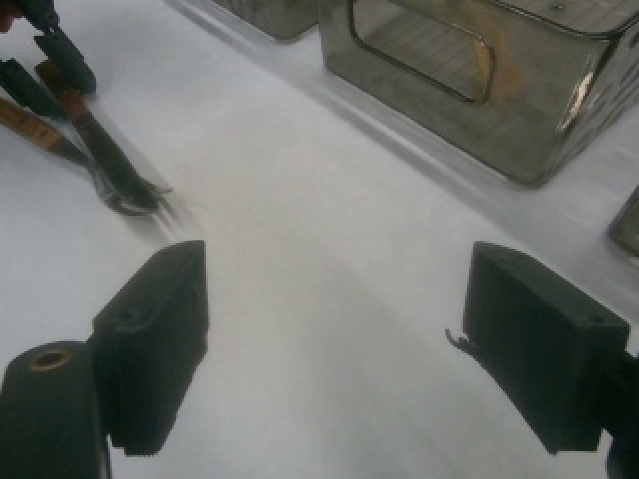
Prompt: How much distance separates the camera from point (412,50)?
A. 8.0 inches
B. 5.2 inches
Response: A

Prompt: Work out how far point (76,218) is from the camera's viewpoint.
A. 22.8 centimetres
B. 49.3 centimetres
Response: A

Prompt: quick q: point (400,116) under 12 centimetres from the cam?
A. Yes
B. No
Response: B

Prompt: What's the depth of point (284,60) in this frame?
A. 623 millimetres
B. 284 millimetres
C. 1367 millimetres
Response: B

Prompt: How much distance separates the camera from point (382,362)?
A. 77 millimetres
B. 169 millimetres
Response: B

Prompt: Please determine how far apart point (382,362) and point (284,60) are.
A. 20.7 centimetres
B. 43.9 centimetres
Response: A

